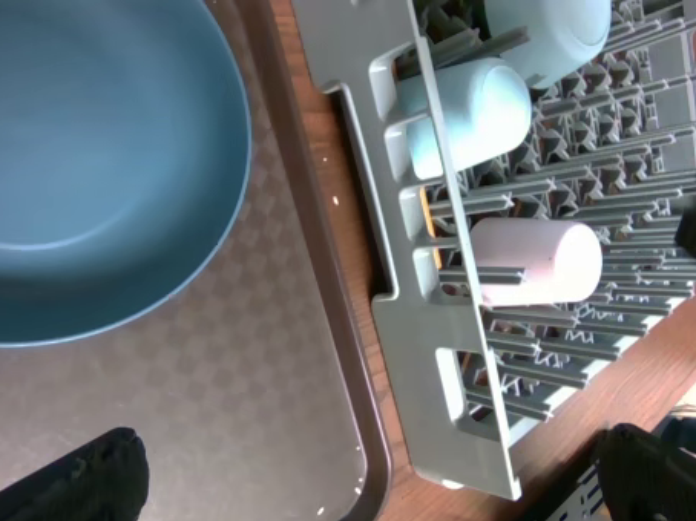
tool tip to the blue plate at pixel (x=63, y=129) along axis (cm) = 19.1
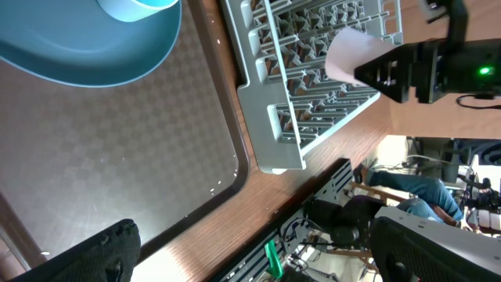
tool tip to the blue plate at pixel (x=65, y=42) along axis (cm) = 21.1
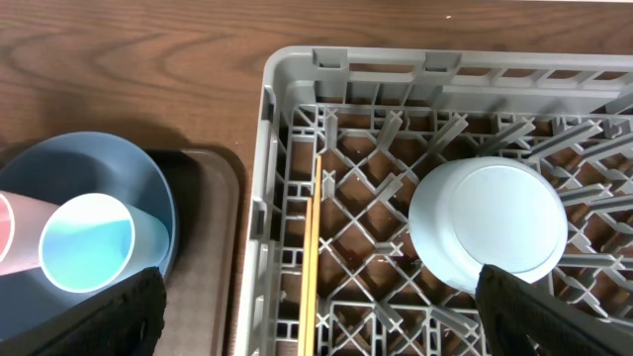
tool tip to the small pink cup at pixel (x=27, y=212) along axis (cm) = 15.5
